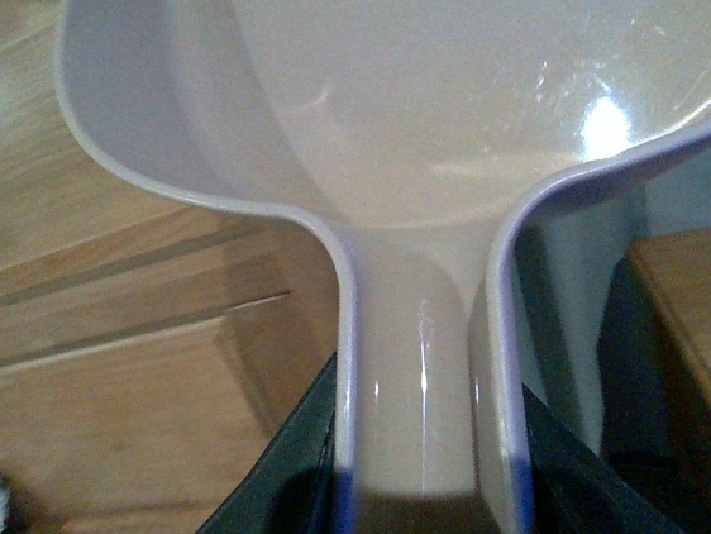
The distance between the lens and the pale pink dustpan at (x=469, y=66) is 17 centimetres.
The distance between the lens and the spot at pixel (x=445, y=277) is 9 centimetres.
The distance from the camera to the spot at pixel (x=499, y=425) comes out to 7 centimetres.
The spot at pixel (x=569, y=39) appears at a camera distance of 16 centimetres.
